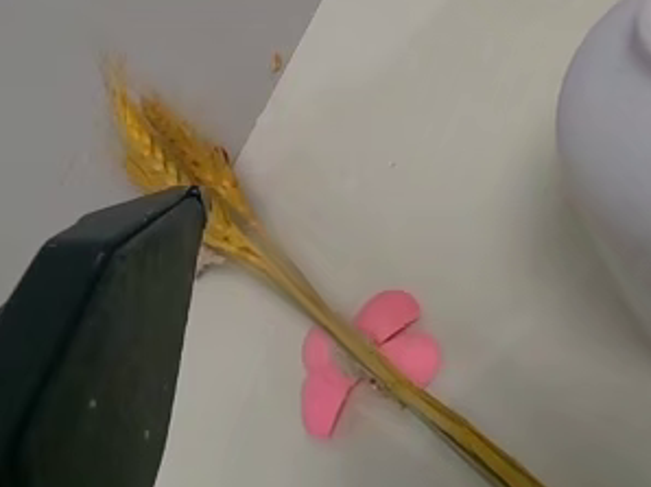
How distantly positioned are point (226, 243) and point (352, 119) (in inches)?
2.54

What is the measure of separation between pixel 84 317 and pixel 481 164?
0.695ft

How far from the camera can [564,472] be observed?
21.0 cm

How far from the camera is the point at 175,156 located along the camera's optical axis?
0.974 ft

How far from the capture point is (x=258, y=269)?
28.9 cm

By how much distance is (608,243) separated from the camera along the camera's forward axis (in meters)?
0.16

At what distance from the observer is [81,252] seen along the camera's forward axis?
3.16 inches

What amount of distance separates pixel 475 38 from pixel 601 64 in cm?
15.4

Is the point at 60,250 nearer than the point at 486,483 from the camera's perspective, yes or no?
Yes

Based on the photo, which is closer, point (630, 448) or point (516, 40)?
point (630, 448)

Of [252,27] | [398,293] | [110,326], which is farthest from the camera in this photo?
[252,27]

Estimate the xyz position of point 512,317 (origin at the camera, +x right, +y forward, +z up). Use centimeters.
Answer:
(5.2, 23.8, -2.1)

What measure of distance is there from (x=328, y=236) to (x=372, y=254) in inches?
0.79

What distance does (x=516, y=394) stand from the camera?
0.743 feet

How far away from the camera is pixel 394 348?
25.2cm

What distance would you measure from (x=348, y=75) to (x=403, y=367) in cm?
12.7

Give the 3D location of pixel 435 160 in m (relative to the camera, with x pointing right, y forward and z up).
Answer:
(0.036, 0.281, 0.027)

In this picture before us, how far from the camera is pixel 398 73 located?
1.021ft

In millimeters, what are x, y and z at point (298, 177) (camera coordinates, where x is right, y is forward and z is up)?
(-9, 310, 24)

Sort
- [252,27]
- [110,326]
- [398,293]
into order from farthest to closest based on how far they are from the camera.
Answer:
[252,27]
[398,293]
[110,326]

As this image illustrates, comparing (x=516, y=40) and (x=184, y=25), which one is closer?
(x=516, y=40)

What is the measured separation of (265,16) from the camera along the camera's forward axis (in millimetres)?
370

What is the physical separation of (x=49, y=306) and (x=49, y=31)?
1.385 ft
